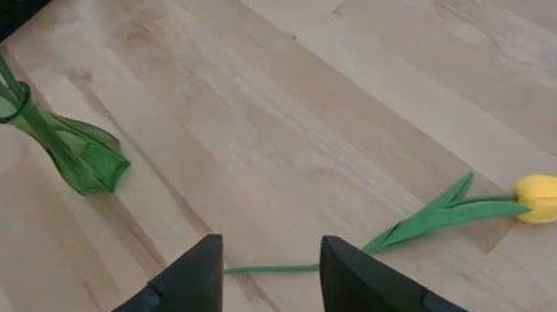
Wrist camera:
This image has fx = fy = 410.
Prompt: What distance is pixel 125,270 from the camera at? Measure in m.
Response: roughly 0.347 meters

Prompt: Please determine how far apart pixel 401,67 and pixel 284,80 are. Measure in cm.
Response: roughly 10.8 centimeters

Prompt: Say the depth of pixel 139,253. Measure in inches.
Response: roughly 13.9 inches

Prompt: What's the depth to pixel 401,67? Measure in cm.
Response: roughly 39.1 centimeters

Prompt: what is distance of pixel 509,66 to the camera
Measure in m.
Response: roughly 0.374 meters

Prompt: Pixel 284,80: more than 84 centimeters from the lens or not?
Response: no

